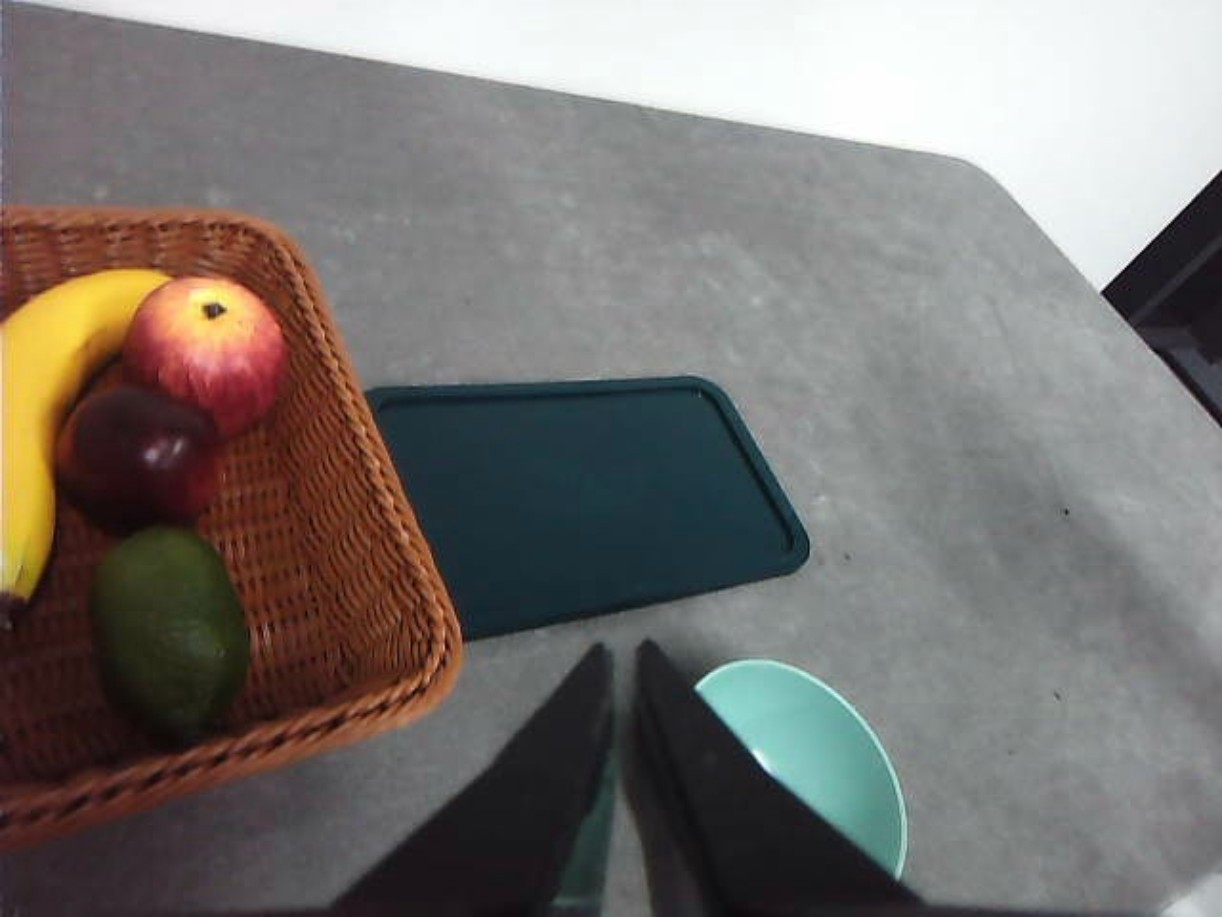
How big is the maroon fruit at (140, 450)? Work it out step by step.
True size ~ 6.3 cm
Edge pixels: (116, 530), (158, 391)
Apparent size = sqrt((158 - 116)**2 + (530 - 391)**2) = 145 px
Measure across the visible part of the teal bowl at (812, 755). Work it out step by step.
True size ~ 11.5 cm
Edge pixels: (732, 661), (908, 837)
Apparent size = sqrt((908 - 732)**2 + (837 - 661)**2) = 249 px
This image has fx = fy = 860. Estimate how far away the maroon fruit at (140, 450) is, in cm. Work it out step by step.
Distance = focal length * true size / apparent size = 860 * 6.3 / 145 = 37.4 cm
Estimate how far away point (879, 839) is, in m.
0.41
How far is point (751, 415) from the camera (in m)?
0.64
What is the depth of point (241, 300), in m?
0.41
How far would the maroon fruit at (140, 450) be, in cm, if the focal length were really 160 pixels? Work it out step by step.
Distance = focal length * true size / apparent size = 160 * 6.3 / 145 = 7.0 cm
